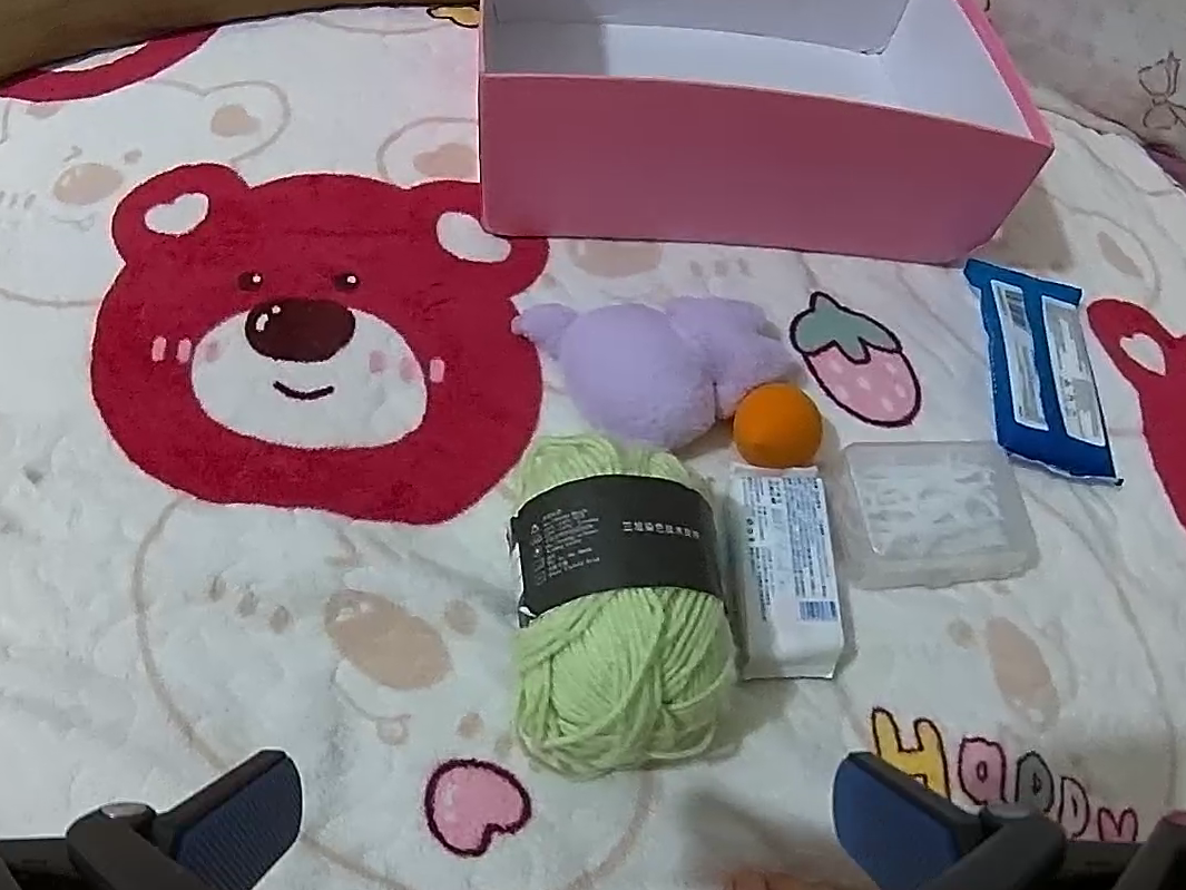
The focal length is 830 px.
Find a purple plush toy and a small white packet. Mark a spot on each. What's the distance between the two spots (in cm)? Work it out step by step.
Purple plush toy: at (646, 373), depth ~ 35.2 cm
Small white packet: at (787, 609), depth ~ 32.8 cm
Difference across the image ~ 11.5 cm
Depth difference = 35.2 - 32.8 = 2.4 cm
Straight-line distance = sqrt(difference across the image**2 + depth difference**2) = sqrt(11.5**2 + 2.4**2) = 11.7 cm
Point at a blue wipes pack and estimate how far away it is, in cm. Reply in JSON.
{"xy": [1041, 373], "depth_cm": 39.3}
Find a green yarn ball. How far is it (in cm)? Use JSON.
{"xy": [627, 675], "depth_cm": 25.9}
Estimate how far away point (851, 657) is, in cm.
34.1
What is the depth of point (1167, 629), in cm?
35.3
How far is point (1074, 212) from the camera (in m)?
0.46
